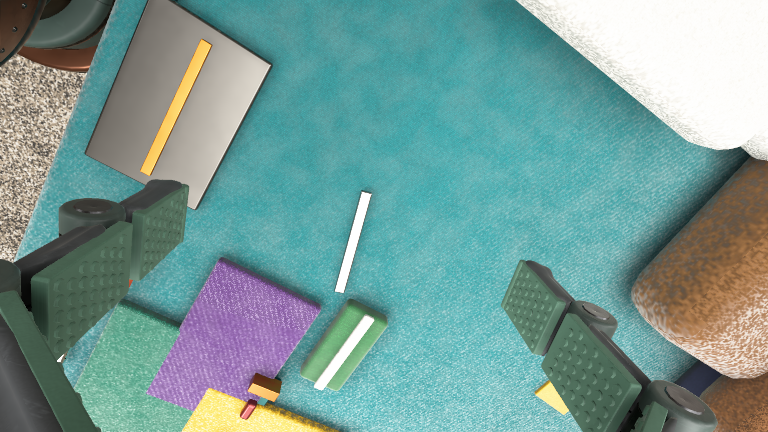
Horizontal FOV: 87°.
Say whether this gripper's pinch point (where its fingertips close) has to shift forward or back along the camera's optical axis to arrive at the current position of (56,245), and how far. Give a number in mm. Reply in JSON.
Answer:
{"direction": "back", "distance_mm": 70}

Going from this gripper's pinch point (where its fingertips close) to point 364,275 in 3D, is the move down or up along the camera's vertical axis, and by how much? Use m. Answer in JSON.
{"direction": "down", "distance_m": 0.083}

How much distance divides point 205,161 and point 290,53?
18.9 centimetres

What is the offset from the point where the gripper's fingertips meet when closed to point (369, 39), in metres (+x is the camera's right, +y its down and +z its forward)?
(-0.008, -0.247, 0.364)

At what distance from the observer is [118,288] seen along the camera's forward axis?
11.7 cm

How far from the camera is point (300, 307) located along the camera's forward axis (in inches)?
25.65

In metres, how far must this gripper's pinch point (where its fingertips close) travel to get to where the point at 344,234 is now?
0.47

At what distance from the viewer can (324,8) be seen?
1.693 feet

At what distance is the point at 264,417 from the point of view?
728mm

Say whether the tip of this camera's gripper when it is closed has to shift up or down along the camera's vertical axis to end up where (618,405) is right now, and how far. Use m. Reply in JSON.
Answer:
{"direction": "down", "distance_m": 0.038}

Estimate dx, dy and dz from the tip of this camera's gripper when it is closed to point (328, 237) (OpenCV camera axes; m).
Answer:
(-0.076, 0.019, 0.464)

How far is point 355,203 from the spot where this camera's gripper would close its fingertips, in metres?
0.45

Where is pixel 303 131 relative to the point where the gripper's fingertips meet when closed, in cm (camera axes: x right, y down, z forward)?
(-10.3, -13.4, 40.1)

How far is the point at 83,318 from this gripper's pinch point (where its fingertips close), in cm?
9.4

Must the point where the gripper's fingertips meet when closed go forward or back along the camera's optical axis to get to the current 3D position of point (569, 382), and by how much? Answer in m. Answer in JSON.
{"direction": "back", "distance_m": 0.039}

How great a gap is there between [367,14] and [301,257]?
1.197 feet

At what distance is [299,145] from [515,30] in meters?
0.34

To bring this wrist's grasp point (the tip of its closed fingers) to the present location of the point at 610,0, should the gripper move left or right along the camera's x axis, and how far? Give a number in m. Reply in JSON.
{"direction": "right", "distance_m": 0.230}

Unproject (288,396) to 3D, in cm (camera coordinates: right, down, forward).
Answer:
(-17.6, 33.2, 74.4)

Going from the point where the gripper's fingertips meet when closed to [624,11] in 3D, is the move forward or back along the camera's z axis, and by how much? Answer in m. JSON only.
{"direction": "forward", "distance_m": 0.227}
